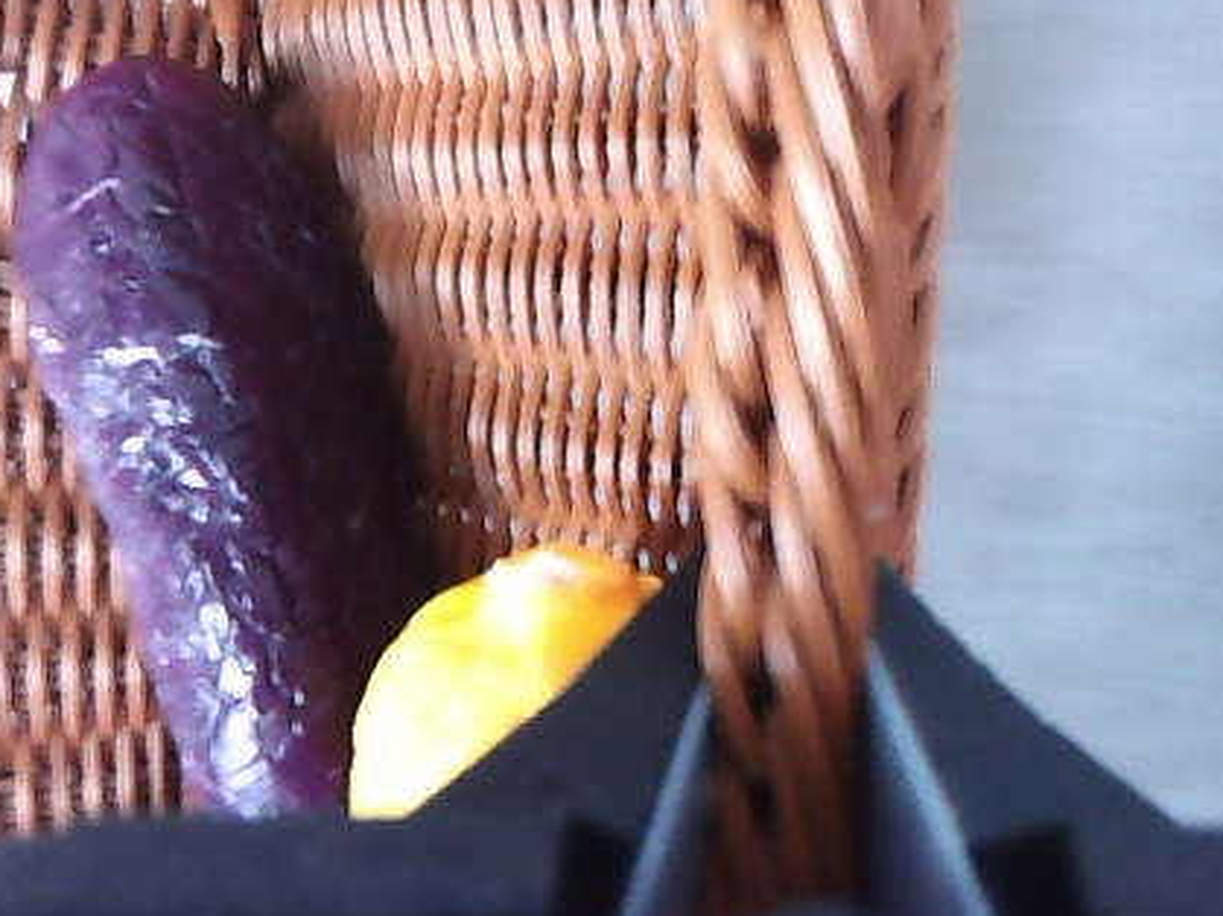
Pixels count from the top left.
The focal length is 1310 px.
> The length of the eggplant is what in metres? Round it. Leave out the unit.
0.11
